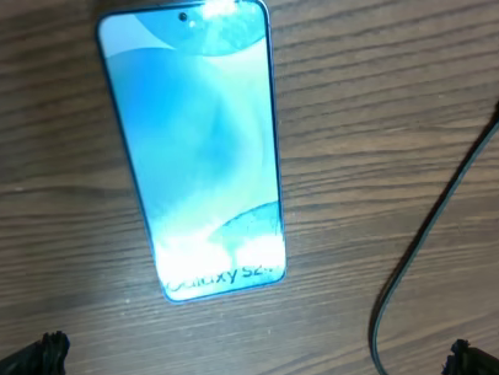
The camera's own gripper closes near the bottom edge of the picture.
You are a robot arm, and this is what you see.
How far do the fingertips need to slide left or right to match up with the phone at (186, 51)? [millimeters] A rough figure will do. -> 33 mm to the left.
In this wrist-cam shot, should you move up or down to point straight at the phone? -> Up.
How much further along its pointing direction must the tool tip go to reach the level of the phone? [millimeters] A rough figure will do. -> Roughly 121 mm.
